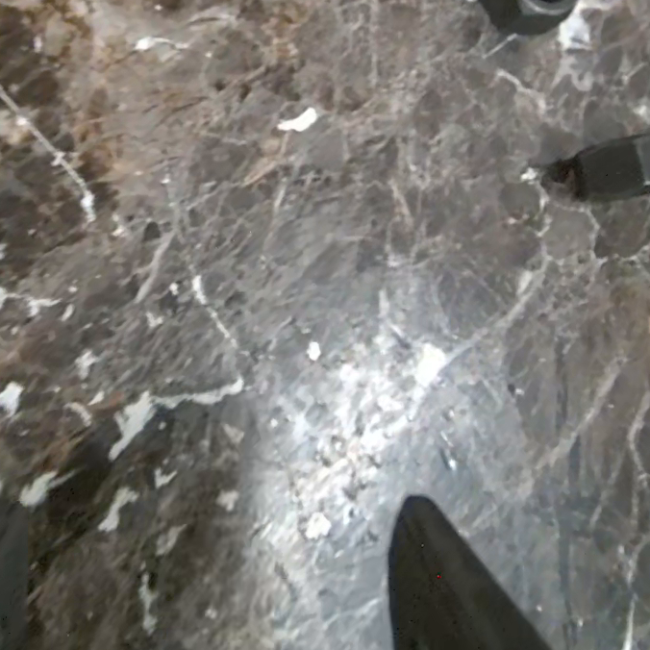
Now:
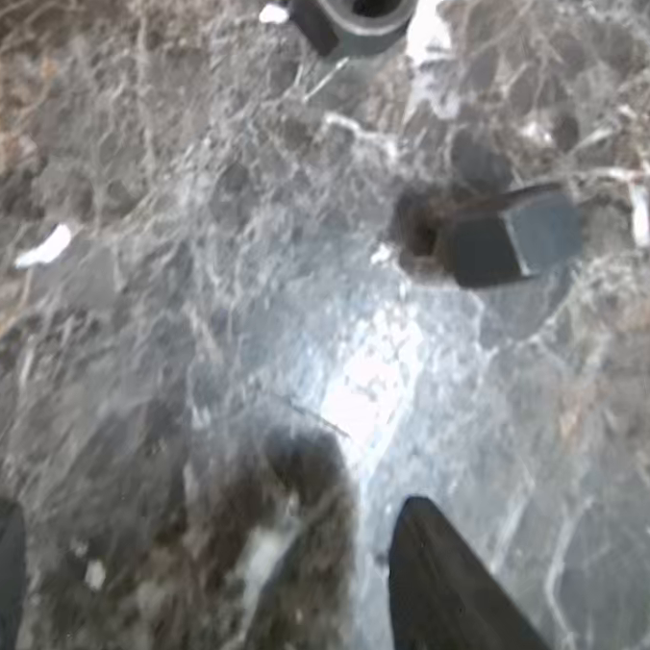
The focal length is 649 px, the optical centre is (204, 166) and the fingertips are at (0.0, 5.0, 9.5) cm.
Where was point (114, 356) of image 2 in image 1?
[339, 204]
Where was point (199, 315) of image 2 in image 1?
[399, 189]
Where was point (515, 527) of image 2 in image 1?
[610, 387]
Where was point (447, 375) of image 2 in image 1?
[569, 269]
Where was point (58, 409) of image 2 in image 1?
[298, 231]
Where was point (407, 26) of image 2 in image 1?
[567, 15]
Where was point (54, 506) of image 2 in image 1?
[290, 296]
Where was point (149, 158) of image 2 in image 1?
[374, 75]
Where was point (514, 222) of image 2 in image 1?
[643, 147]
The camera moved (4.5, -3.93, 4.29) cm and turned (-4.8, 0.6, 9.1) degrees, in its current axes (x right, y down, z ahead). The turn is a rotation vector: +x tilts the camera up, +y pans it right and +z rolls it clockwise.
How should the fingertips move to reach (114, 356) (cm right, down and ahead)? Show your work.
Same point in image 1: (339, 204)
Lens distortion: small
Corrected for the turn = (339, 204) rotated by (4.8, -0.6, -9.1) degrees = (332, 129)
Shift in y = 129 - 356 = -227 px
Pixels from centre = 129 - 166 = -37 px
Depth = (focal length * move down - pixels from centre * move ahead) / shift = (649 * (-3.93) - (-37) * 4.29) / (-227) = (-2550.57 - (-158.73)) / (-227) = -2391.84 / (-227) = 10.5 cm
Right of the camera ≈ -1.4 cm
Down from the camera ≈ 2.9 cm
Offset = (right, down, depth) - fingertips = (-1.4, 2.9, 10.5) - (0.0, 5.0, 9.5) = (-1.4, -2.1, 1.0) cm
Between the fingers? no
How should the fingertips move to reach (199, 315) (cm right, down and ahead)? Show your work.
Same point in image 1: (399, 189)
Lens distortion: small
Corrected for the turn = (399, 189) rotated by (4.8, -0.6, -9.1) degrees = (389, 104)
Shift in y = 104 - 315 = -211 px
Pixels from centre = 104 - 166 = -62 px
Depth = (focal length * move down - pixels from centre * move ahead) / shift = (649 * (-3.93) - (-62) * 4.29) / (-211) = (-2550.57 - (-265.98)) / (-211) = -2284.59 / (-211) = 10.8 cm
Right of the camera ≈ -0.1 cm
Down from the camera ≈ 2.3 cm
Offset = (right, down, depth) - fingertips = (-0.1, 2.3, 10.8) - (0.0, 5.0, 9.5) = (-0.1, -2.7, 1.3) cm
Between the fingers? no
